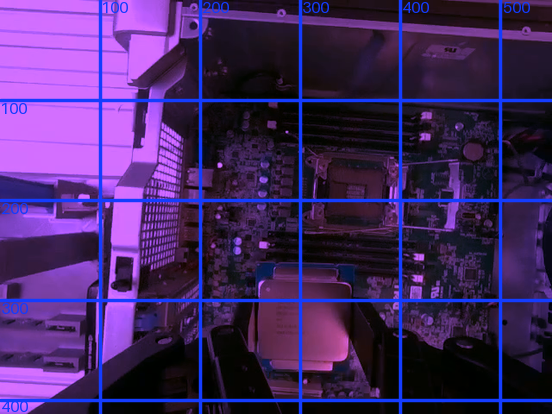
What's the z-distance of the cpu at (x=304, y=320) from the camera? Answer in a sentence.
The distance between the camera and the cpu at (x=304, y=320) comes out to 5.5 inches.
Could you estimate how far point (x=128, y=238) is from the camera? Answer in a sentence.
From the viewpoint of this photo, point (x=128, y=238) is 7.5 inches away.
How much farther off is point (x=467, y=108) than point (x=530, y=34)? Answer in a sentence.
Measured from the camera, point (x=467, y=108) sits behind point (x=530, y=34) by 5.7 inches.
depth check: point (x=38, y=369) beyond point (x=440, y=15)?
yes
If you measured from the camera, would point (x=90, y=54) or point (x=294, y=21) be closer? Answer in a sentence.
When point (x=90, y=54) and point (x=294, y=21) are compared by distance to the camera, the closer is point (x=294, y=21).
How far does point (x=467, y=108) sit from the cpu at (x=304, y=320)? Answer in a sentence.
The vector from the cpu at (x=304, y=320) to point (x=467, y=108) has a length of 11.9 inches.
